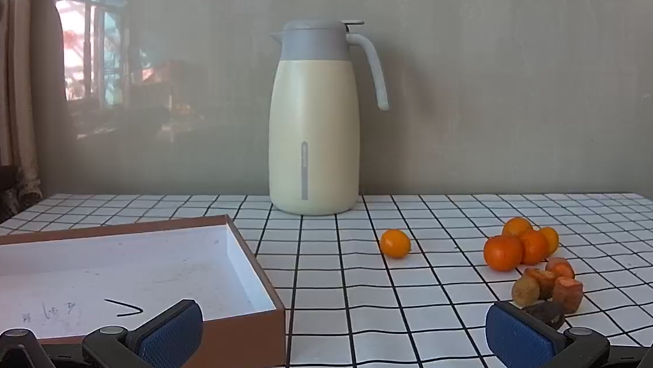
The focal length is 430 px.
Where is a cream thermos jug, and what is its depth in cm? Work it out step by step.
Pixel: (315, 101)
Edge pixels: (325, 214), (331, 21)
Span in the image = √((331 - 325)² + (214 - 21)²) = 193 px
Physical span ≈ 26.8 cm
Distance from the camera = focal length × physical span / span in the image = 430 × 26.8 / 193 = 59.7 cm
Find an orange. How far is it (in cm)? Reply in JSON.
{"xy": [501, 250], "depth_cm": 42.7}
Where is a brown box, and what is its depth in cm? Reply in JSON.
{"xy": [61, 284], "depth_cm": 36.0}
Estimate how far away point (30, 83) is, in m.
0.660
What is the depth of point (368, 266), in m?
0.454
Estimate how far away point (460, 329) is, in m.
0.334
